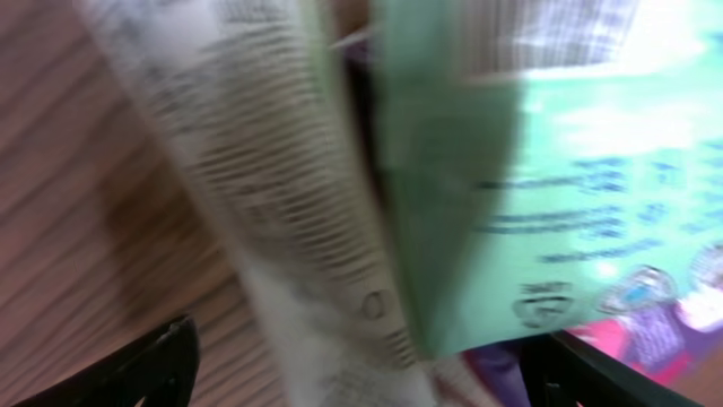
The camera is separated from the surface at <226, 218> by 12.0 cm.
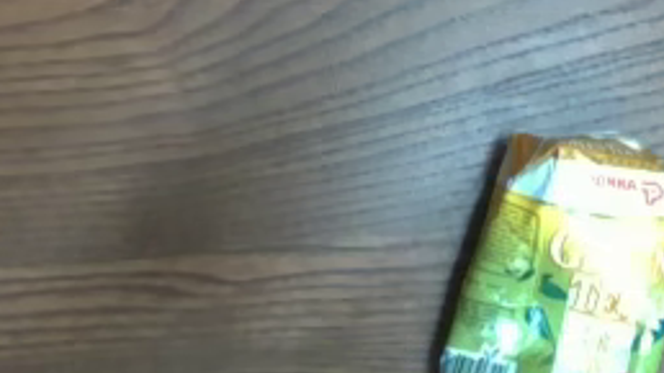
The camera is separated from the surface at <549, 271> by 30.9 cm.
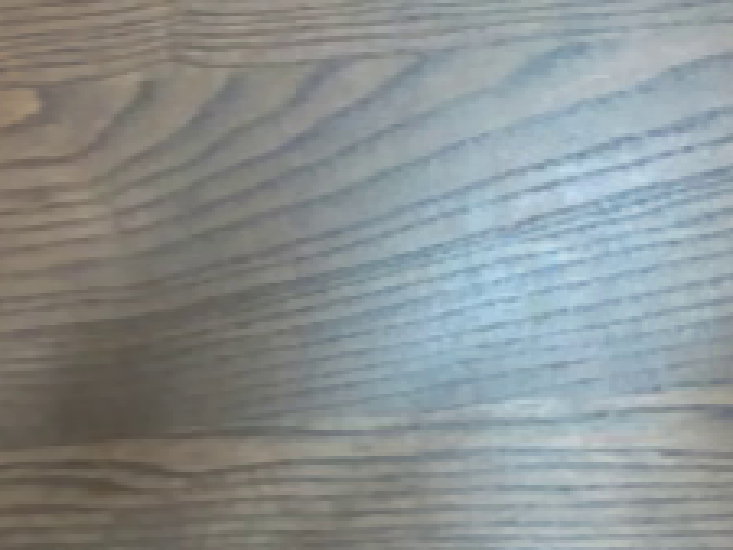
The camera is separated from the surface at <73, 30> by 36.3 cm.
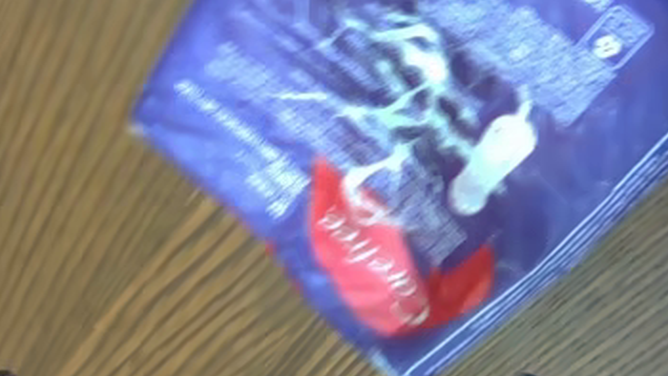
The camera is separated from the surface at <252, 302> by 26.0 cm.
